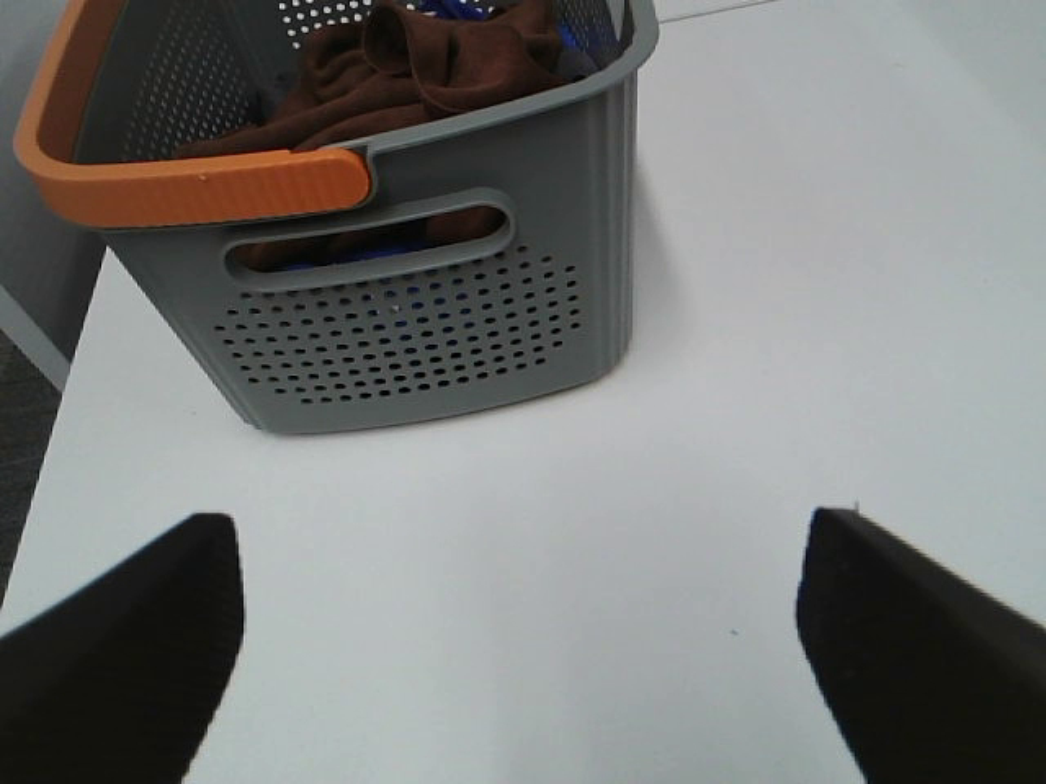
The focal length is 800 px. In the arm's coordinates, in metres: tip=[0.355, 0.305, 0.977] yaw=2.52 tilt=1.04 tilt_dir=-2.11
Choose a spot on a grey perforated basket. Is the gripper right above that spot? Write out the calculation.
Grey perforated basket: pixel (424, 334)
Going straight down, the gripper lands: below the picture
Offset right in the picture ~ -0.067 m
Offset up in the picture ~ 0.198 m
Picture right, in the arm's axes = (cos(yaw), sin(yaw)) = (cos(2.52), sin(2.52)) = (-0.813, 0.582)
Picture up, in the arm's axes = (-sin(yaw), cos(yaw)) = (-0.582, -0.813)
Move = offset right * picture right + offset up * picture up = -0.067 * (-0.813, 0.582) + 0.198 * (-0.582, -0.813) = (-0.061, -0.200) m
Goal = tip + move = (0.355, 0.305) + (-0.061, -0.200) = (0.294, 0.105) m
Distance to move = sqrt((-0.061)**2 + (-0.200)**2) = 0.209 m
Lined up (within 0.02 m)? 0.209 >= 0.02, so no
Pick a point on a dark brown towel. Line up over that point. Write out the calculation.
Dark brown towel: pixel (427, 66)
Going straight down, the gripper lands: below the picture
Offset right in the picture ~ -0.064 m
Offset up in the picture ~ 0.344 m
Picture right, in the arm's axes = (cos(yaw), sin(yaw)) = (cos(2.52), sin(2.52)) = (-0.813, 0.582)
Picture up, in the arm's axes = (-sin(yaw), cos(yaw)) = (-0.582, -0.813)
Move = offset right * picture right + offset up * picture up = -0.064 * (-0.813, 0.582) + 0.344 * (-0.582, -0.813) = (-0.148, -0.317) m
Goal = tip + move = (0.355, 0.305) + (-0.148, -0.317) = (0.207, -0.012) m
Distance to move = sqrt((-0.148)**2 + (-0.317)**2) = 0.350 m
Lined up before the move (within 0.02 m)? 0.350 >= 0.02, so no
